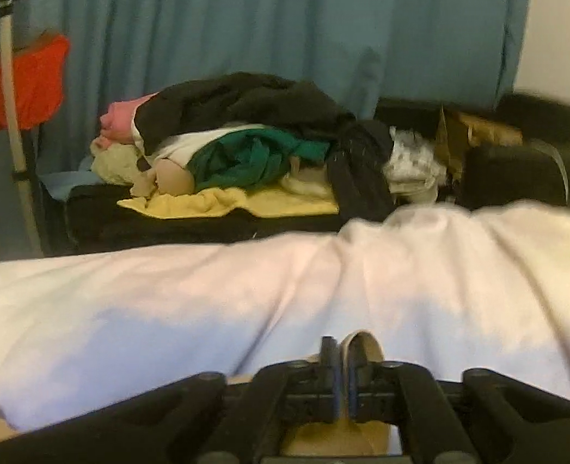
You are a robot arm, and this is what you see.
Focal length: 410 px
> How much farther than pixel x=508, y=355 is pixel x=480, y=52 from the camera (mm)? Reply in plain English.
Roughly 1035 millimetres.
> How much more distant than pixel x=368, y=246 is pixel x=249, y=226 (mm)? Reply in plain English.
Around 443 millimetres, I think.
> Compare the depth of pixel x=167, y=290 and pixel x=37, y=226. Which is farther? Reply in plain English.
Pixel x=37, y=226 sits farther back.
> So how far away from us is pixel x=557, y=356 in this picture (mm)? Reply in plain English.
Looks like 180 millimetres.
